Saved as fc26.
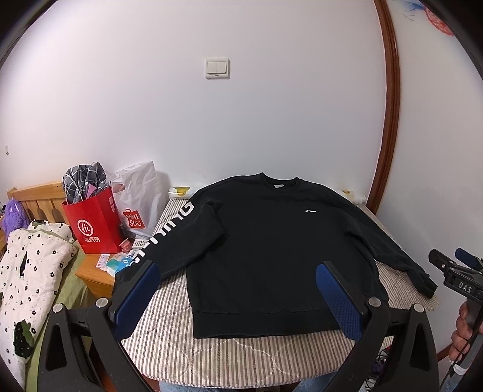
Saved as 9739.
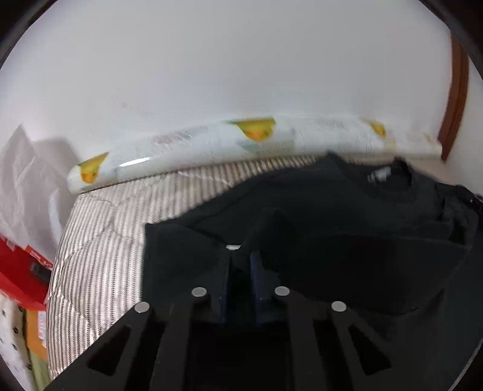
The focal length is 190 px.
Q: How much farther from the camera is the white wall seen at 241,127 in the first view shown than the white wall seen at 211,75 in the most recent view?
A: 18.2 inches
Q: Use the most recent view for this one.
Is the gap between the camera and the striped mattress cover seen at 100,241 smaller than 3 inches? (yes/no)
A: No
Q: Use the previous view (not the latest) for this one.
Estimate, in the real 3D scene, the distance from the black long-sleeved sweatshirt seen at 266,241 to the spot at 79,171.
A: 30.6 inches
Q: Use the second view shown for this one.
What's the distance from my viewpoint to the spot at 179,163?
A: 9.2 inches
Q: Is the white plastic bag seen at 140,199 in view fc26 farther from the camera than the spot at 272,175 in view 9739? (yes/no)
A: Yes
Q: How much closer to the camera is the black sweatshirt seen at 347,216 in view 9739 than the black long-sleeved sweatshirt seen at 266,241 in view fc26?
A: 14.7 inches
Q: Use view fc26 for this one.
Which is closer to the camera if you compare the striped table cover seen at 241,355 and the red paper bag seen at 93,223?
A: The striped table cover
